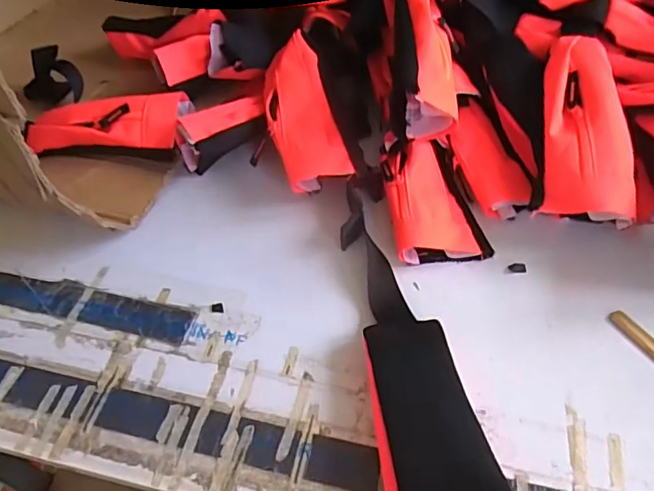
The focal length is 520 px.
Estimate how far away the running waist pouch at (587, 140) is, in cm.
55.8
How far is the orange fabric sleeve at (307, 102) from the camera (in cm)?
63.5
